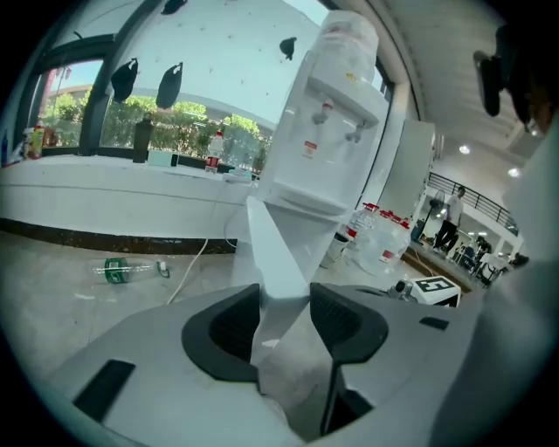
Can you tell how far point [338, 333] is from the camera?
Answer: 6.2 cm.
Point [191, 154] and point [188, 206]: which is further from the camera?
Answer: Point [191, 154].
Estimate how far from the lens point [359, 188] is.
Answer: 36.1 cm.
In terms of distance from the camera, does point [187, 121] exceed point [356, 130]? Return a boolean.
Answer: True
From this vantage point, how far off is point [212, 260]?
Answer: 59.6 cm.
